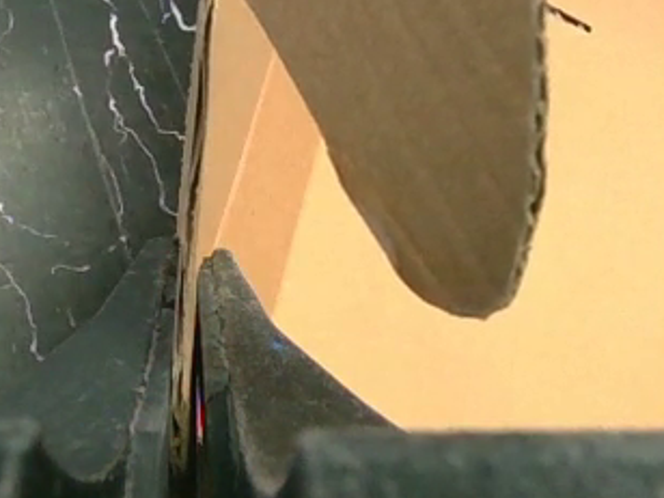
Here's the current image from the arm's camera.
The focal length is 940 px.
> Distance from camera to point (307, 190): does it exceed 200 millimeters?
yes
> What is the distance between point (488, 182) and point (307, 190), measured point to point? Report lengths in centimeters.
27.4
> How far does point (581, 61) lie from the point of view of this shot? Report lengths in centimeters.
45.2
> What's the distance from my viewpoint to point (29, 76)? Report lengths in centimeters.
32.5
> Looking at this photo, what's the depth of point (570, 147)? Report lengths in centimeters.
42.8
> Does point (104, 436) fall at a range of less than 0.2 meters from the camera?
yes
